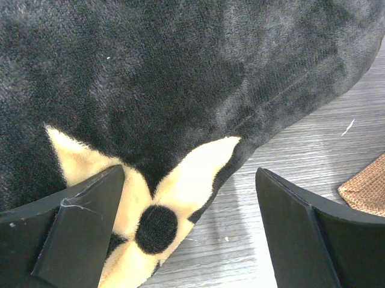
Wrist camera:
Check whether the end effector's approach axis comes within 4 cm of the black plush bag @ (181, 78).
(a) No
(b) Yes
a
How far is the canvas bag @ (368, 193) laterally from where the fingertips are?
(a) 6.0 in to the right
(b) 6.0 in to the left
a
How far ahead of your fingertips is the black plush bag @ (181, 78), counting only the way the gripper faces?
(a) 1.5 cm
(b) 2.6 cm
b
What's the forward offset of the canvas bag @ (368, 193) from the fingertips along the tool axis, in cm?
1.3 cm
